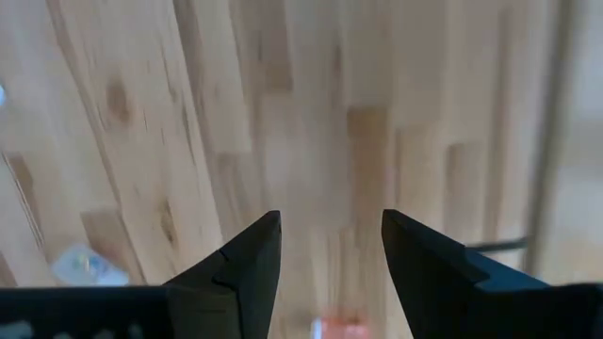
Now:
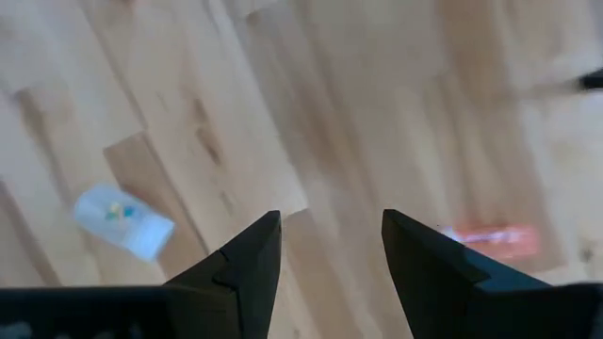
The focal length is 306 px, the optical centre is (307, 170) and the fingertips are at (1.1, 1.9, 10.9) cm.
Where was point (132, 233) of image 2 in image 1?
[95, 281]
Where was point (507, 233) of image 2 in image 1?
[357, 328]
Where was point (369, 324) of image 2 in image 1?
out of view
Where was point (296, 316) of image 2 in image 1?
out of view
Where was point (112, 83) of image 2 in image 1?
[99, 169]
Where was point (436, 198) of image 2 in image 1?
[319, 292]
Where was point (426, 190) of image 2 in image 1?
[314, 289]
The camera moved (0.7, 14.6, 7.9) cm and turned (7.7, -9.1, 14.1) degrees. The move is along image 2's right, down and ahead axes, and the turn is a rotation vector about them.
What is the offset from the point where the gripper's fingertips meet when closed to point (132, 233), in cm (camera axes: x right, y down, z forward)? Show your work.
Match in image 1: (95, 281)
Lens distortion: small
With the camera's turn undone = (95, 281) rotated by (-7.7, 9.1, -14.1) degrees = (185, 361)
Shift in y = 361 - 233 = 128 px
Pixels from centre = 361 - 170 = 191 px
Depth = (focal length * move down - pixels from centre * move ahead) / shift = (306 * 14.6 - 191 * 7.9) / 128 = (4467.6 - 1508.9) / 128 = 2958.7 / 128 = 23.1 cm
Right of the camera: about -13.4 cm
Down from the camera: about 4.8 cm
Offset = (right, down, depth) - fingertips = (-13.4, 4.8, 23.1) - (1.1, 1.9, 10.9) = (-14.5, 2.9, 12.2) cm
Between the fingers? no
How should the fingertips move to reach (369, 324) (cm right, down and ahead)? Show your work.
Match in image 1: out of view, so can't triangulate
Depth by eye: about 24.5 cm
Right of the camera: about 5.0 cm
Down from the camera: about 12.5 cm
Offset = (right, down, depth) - fingertips = (5.0, 12.5, 24.5) - (1.1, 1.9, 10.9) = (3.9, 10.6, 13.6) cm
Between the fingers? no
